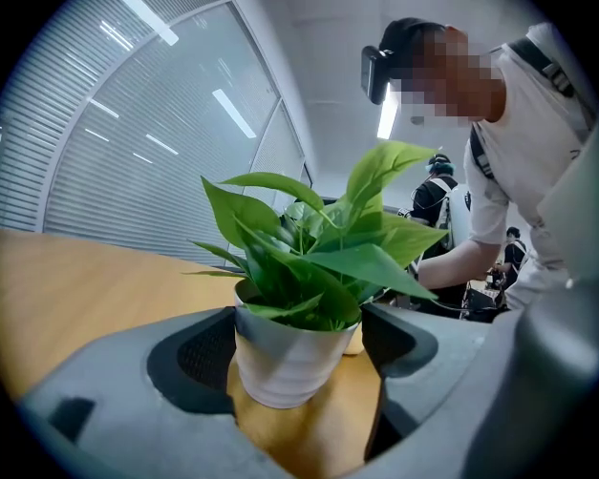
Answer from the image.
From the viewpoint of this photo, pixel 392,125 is 160.2 cm away.
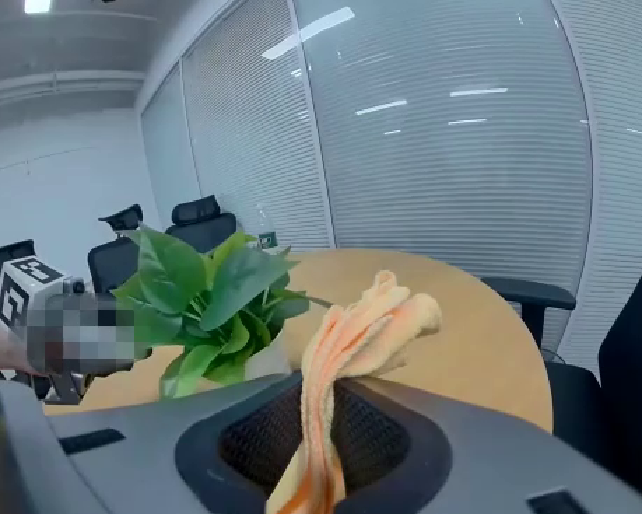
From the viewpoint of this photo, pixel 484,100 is 54.0 cm away.
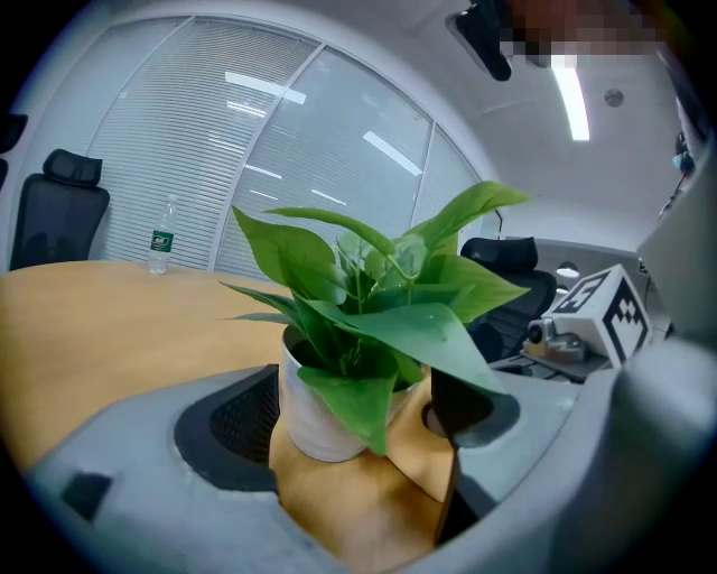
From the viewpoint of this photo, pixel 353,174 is 90.8 cm away.
